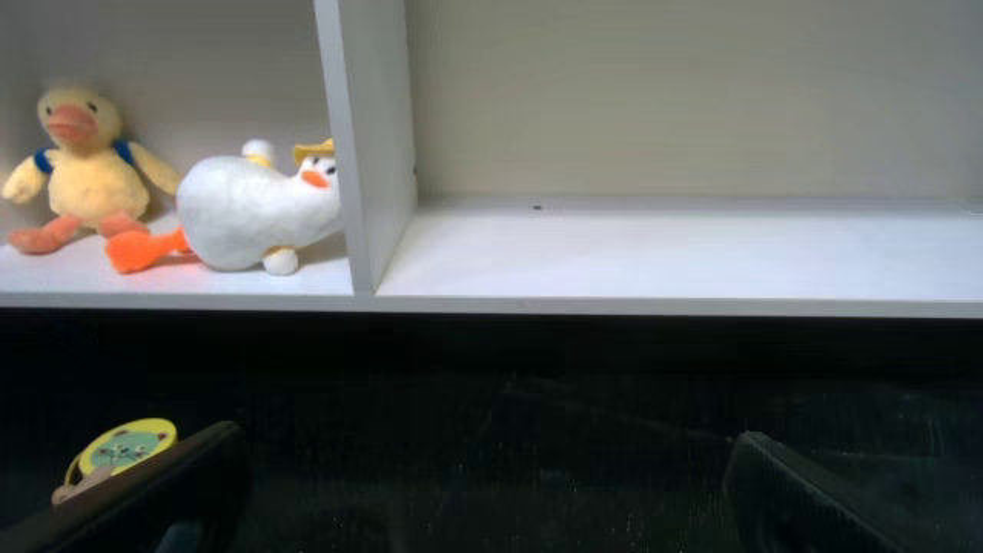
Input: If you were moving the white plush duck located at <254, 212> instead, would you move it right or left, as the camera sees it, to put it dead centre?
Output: right
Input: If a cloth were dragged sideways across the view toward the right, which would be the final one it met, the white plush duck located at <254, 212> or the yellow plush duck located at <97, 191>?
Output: the white plush duck
